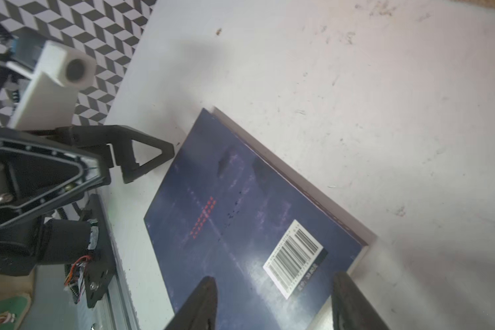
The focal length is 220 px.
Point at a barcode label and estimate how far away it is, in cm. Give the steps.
Pixel: (293, 256)
Endpoints: (274, 283), (309, 232)
Apparent size = sqrt((309 - 274)^2 + (283 - 232)^2) = 62 px
Real size: about 3.9 cm
Distance from the camera = focal length * real size / apparent size = 220 * 3.9 / 62 = 13.8 cm
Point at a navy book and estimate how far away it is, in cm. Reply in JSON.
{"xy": [235, 227], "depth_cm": 17.8}
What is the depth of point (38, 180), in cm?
17.3
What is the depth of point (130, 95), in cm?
44.7
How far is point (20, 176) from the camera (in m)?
0.165
